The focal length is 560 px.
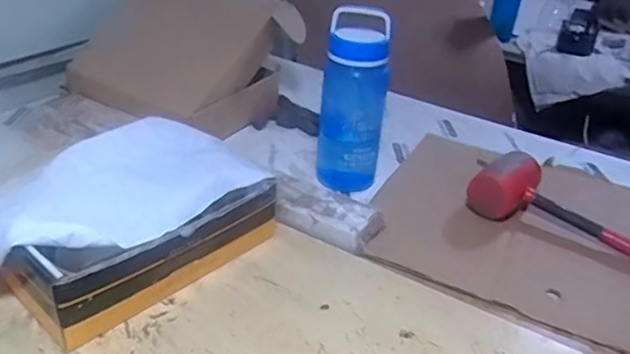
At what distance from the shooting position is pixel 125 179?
0.722 m

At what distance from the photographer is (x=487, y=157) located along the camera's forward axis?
1.126 meters

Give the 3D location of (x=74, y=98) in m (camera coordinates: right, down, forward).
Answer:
(-0.470, -0.153, 1.096)

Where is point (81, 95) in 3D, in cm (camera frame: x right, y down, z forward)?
(-46.3, -16.2, 111.5)

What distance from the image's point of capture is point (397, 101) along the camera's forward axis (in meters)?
1.248

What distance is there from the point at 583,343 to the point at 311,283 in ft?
1.086

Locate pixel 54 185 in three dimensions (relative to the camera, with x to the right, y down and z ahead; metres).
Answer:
(-0.324, 0.011, 0.698)

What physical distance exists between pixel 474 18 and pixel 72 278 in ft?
4.910

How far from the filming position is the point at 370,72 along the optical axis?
0.838 metres

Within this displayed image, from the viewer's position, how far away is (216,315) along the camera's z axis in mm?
654

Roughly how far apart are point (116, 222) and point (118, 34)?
55.2 centimetres

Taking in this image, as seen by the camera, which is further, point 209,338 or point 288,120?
point 288,120

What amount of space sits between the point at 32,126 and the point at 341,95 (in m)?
0.606

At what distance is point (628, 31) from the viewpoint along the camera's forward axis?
2.062m

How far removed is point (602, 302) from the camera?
851 mm

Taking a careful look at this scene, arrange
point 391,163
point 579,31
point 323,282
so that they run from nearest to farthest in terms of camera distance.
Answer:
point 323,282 → point 391,163 → point 579,31

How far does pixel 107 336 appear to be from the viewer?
618 millimetres

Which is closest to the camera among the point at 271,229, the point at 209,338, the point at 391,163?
the point at 209,338

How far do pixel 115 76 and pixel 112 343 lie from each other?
66.7 cm

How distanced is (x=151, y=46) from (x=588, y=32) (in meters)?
1.486

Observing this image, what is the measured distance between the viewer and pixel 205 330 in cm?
63.3

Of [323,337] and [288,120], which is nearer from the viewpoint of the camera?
[323,337]
